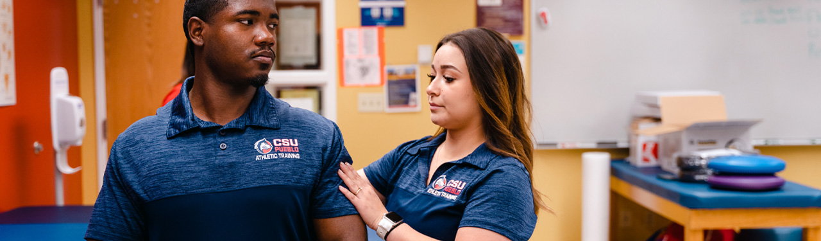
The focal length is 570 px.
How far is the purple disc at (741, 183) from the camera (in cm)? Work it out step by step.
Opposite edges: (707, 182), (785, 182)
True span ≈ 33.6 cm
Apparent span = 785 - 707 = 78 px
Depth = focal length · true span / apparent span = 570 · 33.6 / 78 = 245.5 cm
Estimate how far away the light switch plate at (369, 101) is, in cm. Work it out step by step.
Opposite edges: (357, 102), (384, 102)
True span ≈ 15.7 cm
Apparent span = 384 - 357 = 27 px
Depth = focal length · true span / apparent span = 570 · 15.7 / 27 = 331.4 cm
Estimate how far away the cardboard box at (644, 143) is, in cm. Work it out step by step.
Opposite edges: (645, 117), (642, 167)
True span ≈ 28.3 cm
Apparent span = √((645 - 642)² + (167 - 117)²) = 50 px
Depth = focal length · true span / apparent span = 570 · 28.3 / 50 = 322.6 cm
